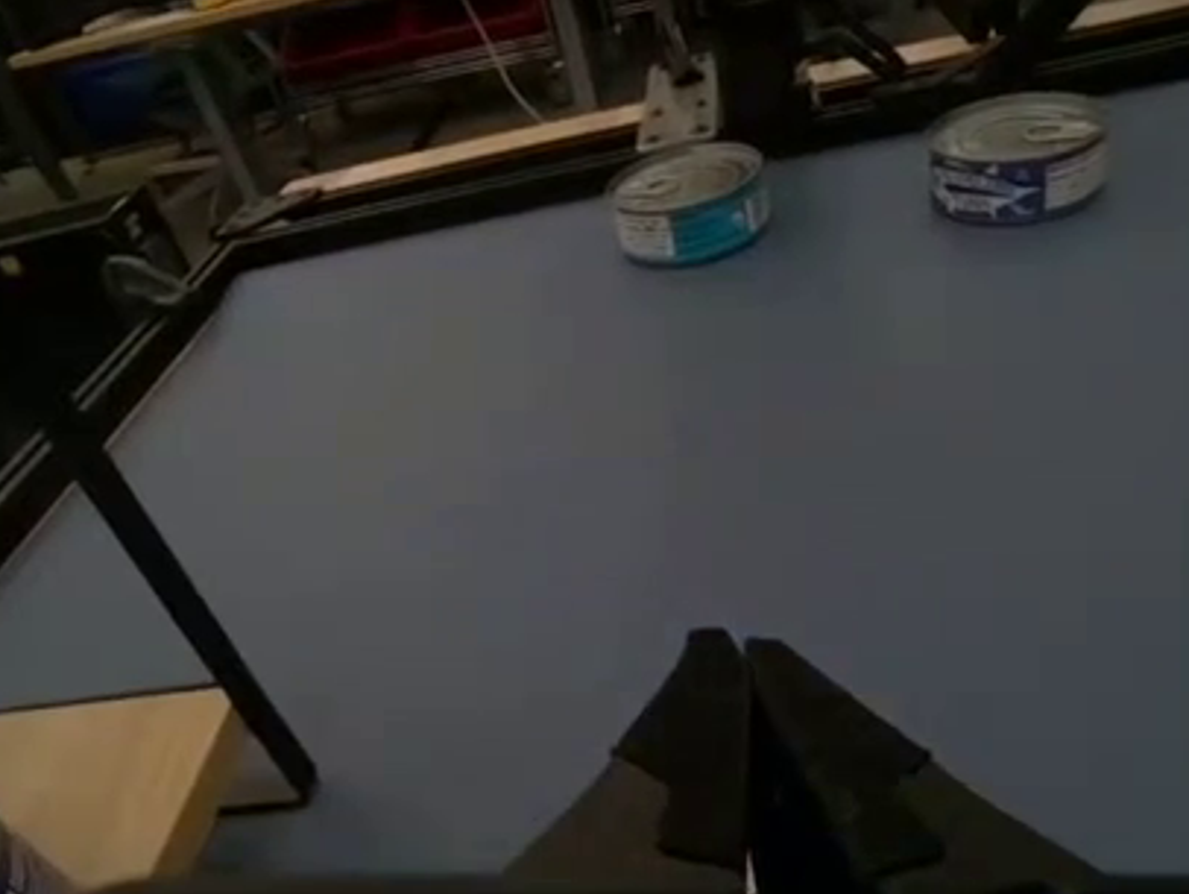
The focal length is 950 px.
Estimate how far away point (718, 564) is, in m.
0.32
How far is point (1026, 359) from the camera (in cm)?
36.7
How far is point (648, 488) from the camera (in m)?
0.36
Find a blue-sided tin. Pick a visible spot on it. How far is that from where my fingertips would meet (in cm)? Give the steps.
Where the fingertips would meet: at (758, 691), depth ≈ 11.0 cm
Blue-sided tin: at (1020, 148), depth ≈ 44.1 cm
Ahead = object depth − fingertip depth = 44.1 − 11.0 = 33.1 cm
Right of the fingertips ≈ 15.4 cm
Down from the fingertips ≈ -19.5 cm
Total distance = √(ahead² + right² + down²) = √(33.1² + 15.4² + (-19.5)²) = 41.4 cm
